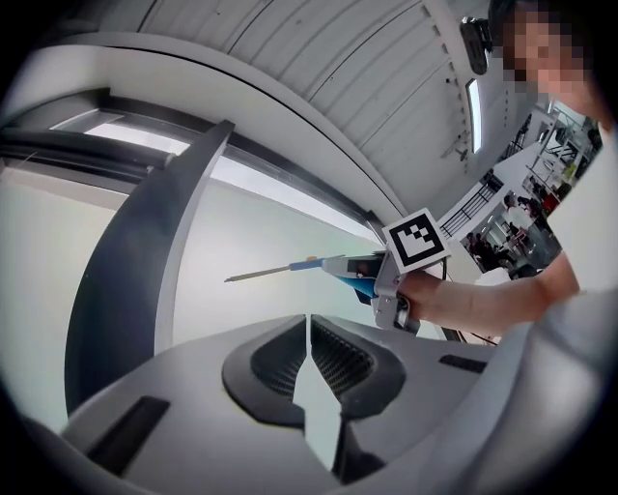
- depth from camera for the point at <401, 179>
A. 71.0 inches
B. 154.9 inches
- A
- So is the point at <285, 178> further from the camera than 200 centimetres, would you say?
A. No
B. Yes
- A
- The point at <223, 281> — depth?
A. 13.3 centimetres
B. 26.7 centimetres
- B
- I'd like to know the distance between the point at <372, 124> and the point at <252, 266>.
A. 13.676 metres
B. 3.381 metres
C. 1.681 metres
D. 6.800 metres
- C
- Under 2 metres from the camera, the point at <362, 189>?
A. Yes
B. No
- A
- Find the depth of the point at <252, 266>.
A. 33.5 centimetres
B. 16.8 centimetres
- A
